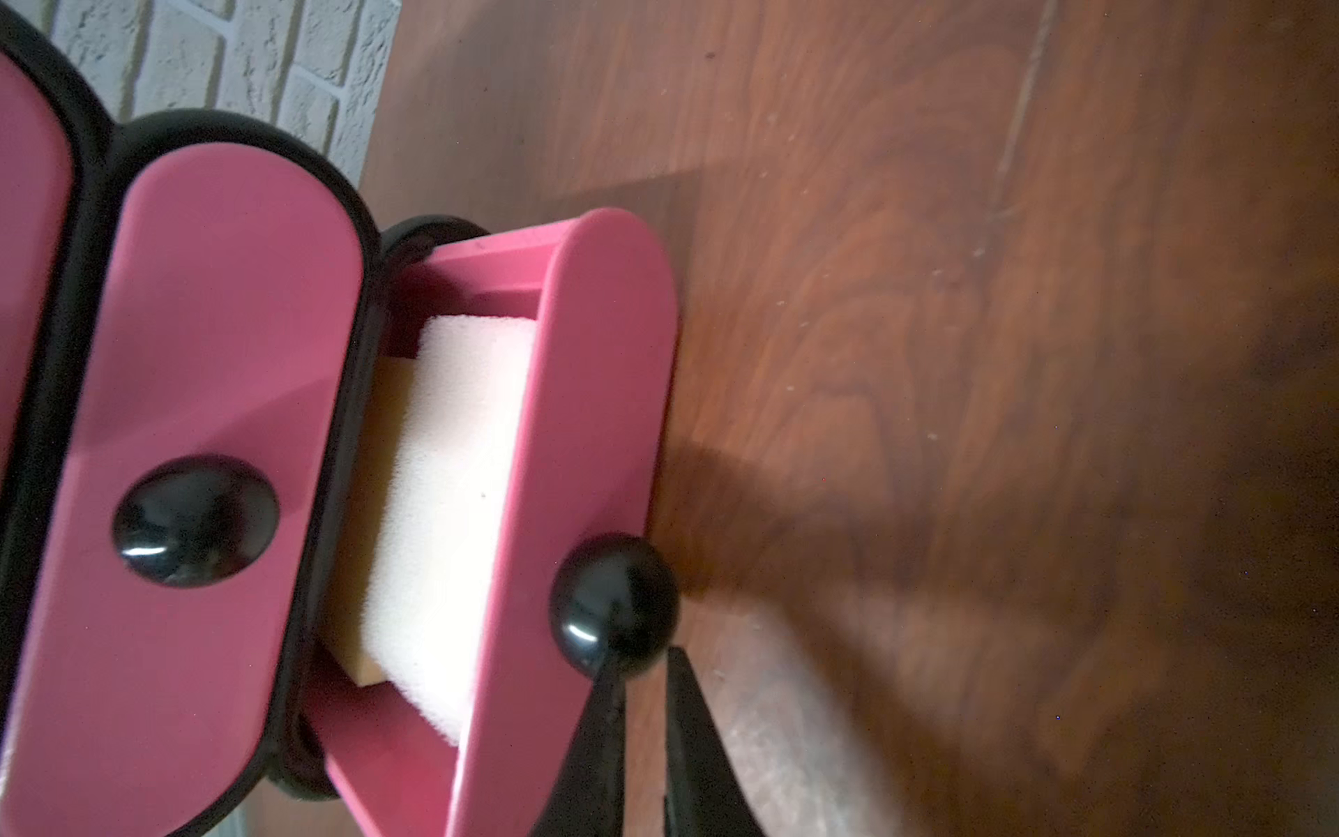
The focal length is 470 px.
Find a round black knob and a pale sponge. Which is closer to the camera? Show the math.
Round black knob: pixel (197, 515), depth: about 10.9 cm
Pale sponge: pixel (434, 550), depth: about 14.2 cm
Compare the depths: 10.9 < 14.2
Answer: round black knob
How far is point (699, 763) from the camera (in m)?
0.066
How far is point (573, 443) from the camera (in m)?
0.111
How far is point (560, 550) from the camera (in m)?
0.111
